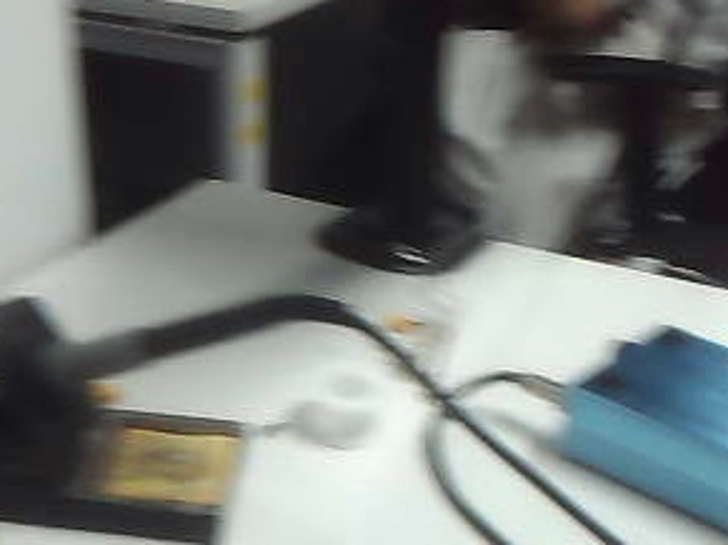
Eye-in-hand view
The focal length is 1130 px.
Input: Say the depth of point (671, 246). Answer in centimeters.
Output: 196.8
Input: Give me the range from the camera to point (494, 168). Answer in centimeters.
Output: 197.9
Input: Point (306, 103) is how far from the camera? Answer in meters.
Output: 1.514
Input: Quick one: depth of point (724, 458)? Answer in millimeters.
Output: 490
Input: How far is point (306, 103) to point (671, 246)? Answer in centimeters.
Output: 76.1
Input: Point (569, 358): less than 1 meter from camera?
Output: Yep.
